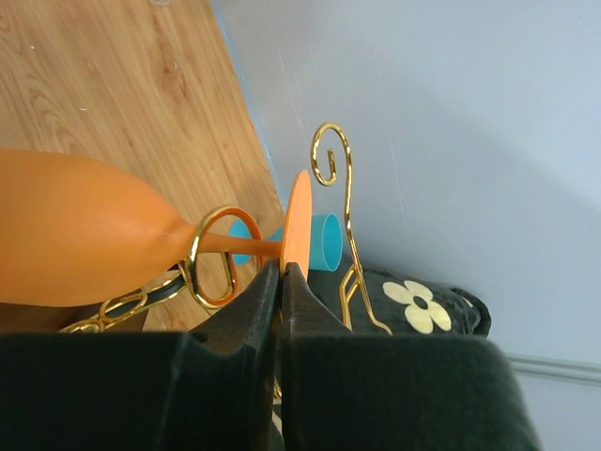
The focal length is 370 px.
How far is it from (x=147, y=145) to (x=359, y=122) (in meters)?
0.33

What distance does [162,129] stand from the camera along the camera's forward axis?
0.47 meters

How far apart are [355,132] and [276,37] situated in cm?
19.4

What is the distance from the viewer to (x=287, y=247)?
146 millimetres

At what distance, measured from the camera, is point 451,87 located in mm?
521

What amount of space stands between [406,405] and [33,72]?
1.387 feet

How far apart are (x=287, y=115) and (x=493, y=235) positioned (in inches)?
16.39

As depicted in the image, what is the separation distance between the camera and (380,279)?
620 mm

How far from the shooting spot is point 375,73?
1.789 ft

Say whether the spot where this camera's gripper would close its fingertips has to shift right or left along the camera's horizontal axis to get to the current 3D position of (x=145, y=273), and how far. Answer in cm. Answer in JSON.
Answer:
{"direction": "left", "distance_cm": 5.7}

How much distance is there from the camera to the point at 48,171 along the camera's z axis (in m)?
0.13

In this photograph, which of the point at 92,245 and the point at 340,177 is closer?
the point at 92,245

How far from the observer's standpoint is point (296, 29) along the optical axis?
548mm

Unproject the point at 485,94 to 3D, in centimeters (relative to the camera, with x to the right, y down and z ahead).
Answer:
(26.4, -18.1, 51.1)

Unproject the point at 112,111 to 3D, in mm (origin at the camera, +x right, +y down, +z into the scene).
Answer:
(-207, -125, 404)

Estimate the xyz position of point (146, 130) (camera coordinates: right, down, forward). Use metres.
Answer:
(-0.186, -0.114, 0.446)

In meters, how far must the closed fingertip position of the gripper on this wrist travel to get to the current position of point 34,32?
0.36

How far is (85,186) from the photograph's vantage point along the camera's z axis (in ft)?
0.45

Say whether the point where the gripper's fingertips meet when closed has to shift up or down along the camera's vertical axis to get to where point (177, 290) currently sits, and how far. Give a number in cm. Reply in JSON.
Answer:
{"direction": "down", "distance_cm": 4.9}

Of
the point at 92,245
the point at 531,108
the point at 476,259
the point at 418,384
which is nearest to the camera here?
the point at 418,384

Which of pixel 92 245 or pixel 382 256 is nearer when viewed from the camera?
pixel 92 245

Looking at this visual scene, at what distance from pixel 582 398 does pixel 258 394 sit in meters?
0.89

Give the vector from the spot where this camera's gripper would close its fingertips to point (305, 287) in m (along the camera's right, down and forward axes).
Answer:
(0.009, 0.000, -0.035)

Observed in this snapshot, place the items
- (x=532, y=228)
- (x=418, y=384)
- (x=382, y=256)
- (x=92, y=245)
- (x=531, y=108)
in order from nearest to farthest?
(x=418, y=384) < (x=92, y=245) < (x=531, y=108) < (x=532, y=228) < (x=382, y=256)

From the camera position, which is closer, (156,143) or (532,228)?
(156,143)

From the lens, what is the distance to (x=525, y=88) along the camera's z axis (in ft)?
1.60
